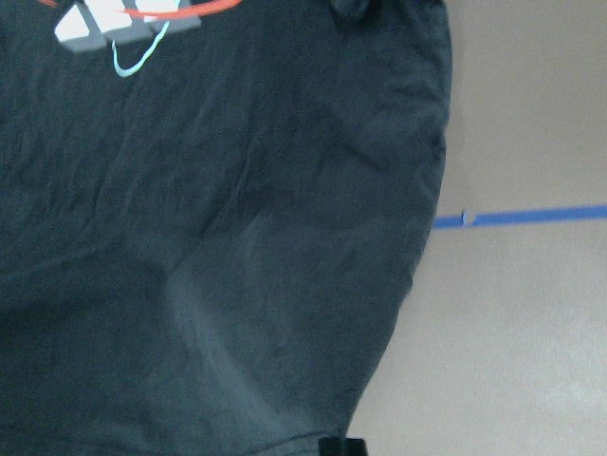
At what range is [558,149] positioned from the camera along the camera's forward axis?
32.6 centimetres

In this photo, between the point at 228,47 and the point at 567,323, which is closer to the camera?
the point at 567,323

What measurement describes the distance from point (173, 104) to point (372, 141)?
0.643ft

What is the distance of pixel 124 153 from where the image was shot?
0.444 m

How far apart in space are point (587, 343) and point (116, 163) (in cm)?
45.5

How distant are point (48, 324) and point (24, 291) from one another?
0.046 metres

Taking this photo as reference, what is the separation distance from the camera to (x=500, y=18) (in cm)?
32.1

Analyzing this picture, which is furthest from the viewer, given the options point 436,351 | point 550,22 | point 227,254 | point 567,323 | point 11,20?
point 11,20

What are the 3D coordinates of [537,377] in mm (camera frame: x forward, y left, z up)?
(359, -191, -124)

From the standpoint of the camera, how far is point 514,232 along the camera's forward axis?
344mm

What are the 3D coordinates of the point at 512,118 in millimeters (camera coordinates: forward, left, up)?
(331, -157, 82)

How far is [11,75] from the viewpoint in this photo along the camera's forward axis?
1.538 ft

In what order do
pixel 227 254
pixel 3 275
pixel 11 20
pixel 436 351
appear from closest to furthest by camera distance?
pixel 436 351 < pixel 227 254 < pixel 11 20 < pixel 3 275

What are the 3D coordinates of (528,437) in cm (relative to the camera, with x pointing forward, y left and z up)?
(37.0, -19.0, -17.8)

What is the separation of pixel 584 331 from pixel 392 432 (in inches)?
7.41

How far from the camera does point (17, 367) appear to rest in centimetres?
46.3

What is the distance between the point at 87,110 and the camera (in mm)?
450

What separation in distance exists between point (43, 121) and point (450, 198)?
42.5 centimetres

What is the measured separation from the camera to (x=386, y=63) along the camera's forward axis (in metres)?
0.353

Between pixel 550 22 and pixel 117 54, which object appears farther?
pixel 117 54

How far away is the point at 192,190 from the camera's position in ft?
1.385

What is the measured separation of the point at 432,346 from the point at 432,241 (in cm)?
9.3
